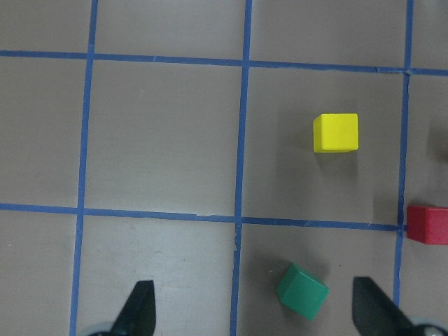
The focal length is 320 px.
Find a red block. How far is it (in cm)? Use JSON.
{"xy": [427, 220], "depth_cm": 43.7}
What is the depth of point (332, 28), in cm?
49.2
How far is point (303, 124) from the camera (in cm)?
49.0
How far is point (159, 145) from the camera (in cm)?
49.2
